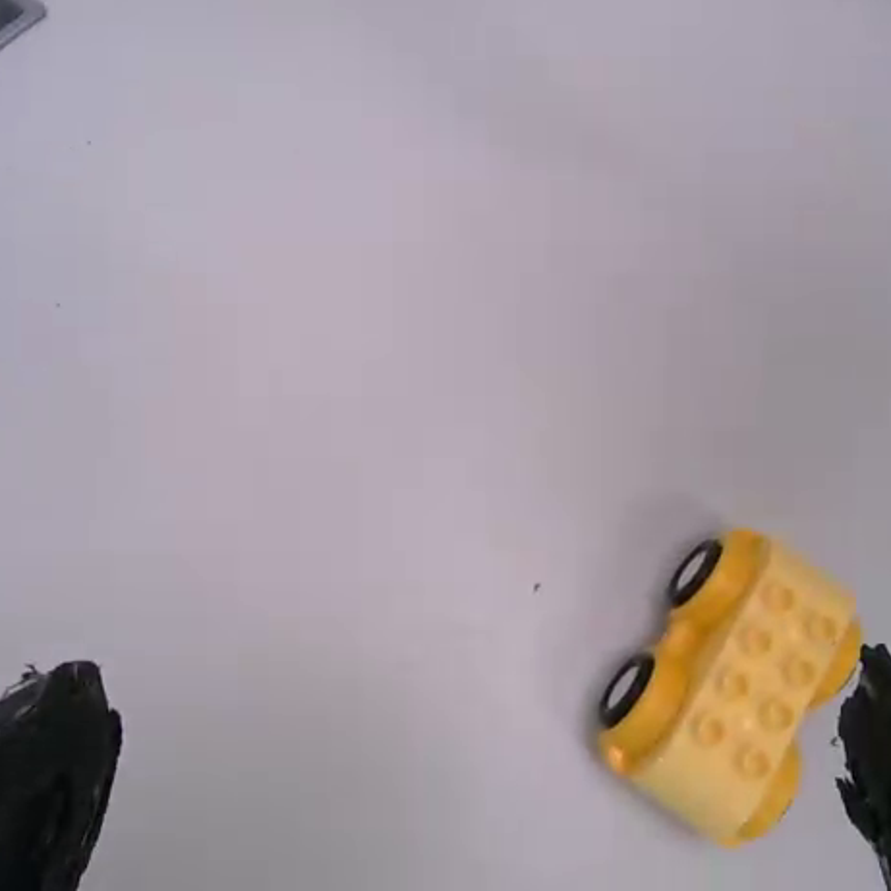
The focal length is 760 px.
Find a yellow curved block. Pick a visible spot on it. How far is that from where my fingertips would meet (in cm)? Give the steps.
Where the fingertips would meet: at (474, 708), depth ≈ 9.5 cm
Yellow curved block: at (760, 644), depth ≈ 23.5 cm
Forward = object depth - fingertip depth = 23.5 - 9.5 = 14.0 cm
Right of the fingertips ≈ 9.0 cm
Down from the fingertips ≈ 3.1 cm
Distance = √(forward² + right² + down²) = √(14.0² + 9.0² + 3.1²) = 16.9 cm
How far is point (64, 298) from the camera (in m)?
0.28
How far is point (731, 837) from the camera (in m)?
0.23
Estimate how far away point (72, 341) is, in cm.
27.7
